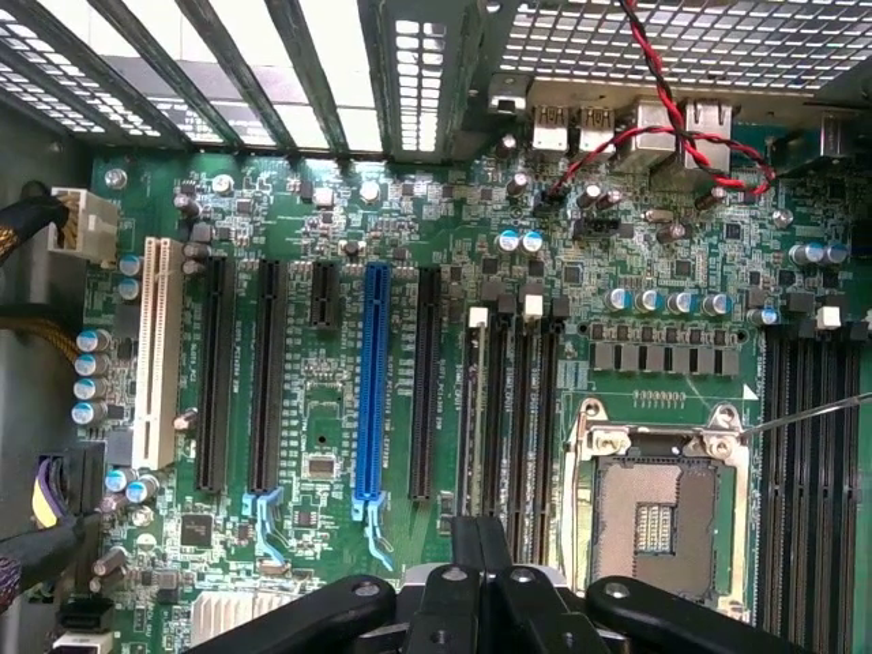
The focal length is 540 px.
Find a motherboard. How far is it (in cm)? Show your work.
Pixel: (346, 357)
Edges: (78, 403), (815, 403)
Span in pixels = 815 - 78 = 737 px
True span ~ 29.2 cm
Distance from the camera = focal length * true span / span in pixels = 540 * 29.2 / 737 = 21.4 cm
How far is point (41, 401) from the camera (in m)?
0.196
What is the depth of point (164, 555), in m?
0.209
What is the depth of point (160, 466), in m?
0.198
